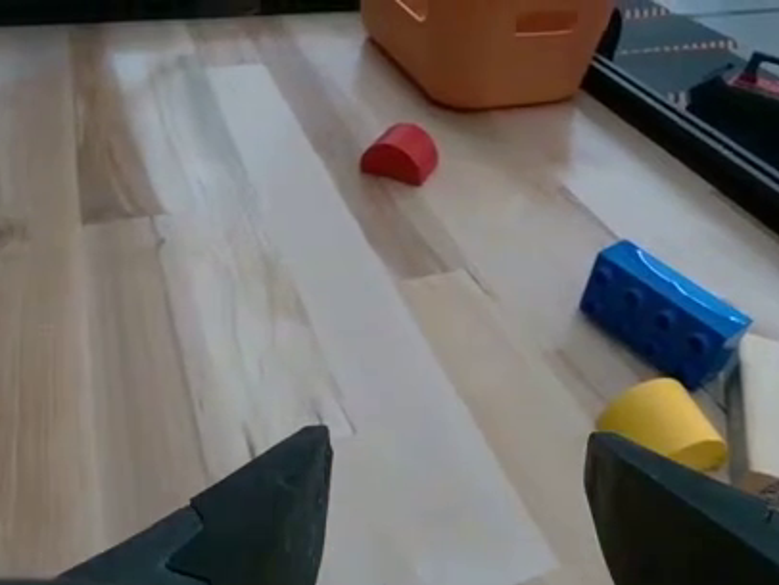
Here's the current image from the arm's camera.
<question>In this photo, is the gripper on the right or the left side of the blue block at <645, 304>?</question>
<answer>left</answer>
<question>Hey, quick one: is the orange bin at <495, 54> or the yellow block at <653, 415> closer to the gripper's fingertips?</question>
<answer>yellow block</answer>
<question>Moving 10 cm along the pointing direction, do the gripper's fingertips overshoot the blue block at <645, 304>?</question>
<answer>no</answer>
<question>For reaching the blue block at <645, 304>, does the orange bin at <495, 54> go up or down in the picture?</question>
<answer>down</answer>
